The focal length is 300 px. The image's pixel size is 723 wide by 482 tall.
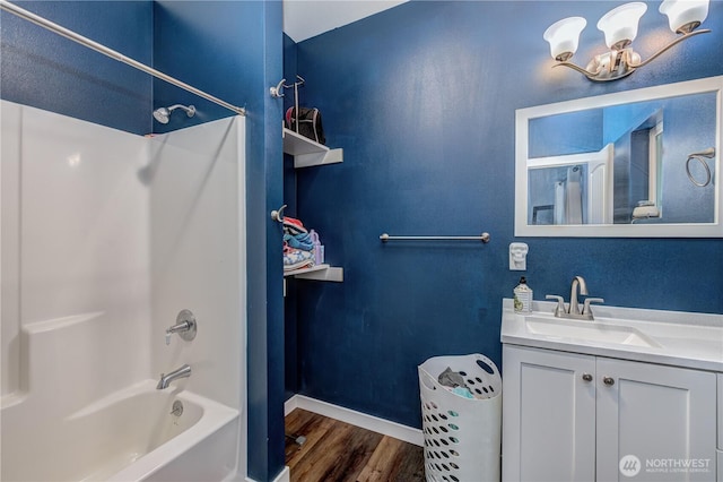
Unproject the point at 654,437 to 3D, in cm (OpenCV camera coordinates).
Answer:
(99, 66, 101)

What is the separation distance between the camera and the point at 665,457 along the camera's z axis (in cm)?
100

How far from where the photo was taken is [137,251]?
1633mm

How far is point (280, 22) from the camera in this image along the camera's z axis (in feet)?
4.66

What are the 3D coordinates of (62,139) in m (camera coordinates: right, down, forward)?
(-1.32, -0.45, 1.33)

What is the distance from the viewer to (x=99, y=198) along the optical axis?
1473 mm

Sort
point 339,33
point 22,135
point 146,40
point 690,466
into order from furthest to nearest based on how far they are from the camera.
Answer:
point 339,33 → point 146,40 → point 22,135 → point 690,466

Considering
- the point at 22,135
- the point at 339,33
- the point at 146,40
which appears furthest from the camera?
the point at 339,33

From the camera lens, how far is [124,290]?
5.17 ft

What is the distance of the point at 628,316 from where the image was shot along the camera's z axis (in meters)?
1.39

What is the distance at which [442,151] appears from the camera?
1.74 m

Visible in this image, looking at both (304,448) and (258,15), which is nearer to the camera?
(258,15)

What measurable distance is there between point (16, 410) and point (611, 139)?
2.78 metres

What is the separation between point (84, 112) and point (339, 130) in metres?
1.32

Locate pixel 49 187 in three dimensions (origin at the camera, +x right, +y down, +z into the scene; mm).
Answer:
(-1350, -232, 1301)

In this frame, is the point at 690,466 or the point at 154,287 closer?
the point at 690,466

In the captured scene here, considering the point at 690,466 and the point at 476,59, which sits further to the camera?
the point at 476,59

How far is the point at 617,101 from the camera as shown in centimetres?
141

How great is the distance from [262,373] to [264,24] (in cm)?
154

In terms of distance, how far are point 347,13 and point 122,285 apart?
2.07 m

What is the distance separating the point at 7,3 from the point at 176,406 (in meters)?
1.58

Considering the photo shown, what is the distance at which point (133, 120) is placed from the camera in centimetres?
162

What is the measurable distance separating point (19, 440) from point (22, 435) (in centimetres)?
2
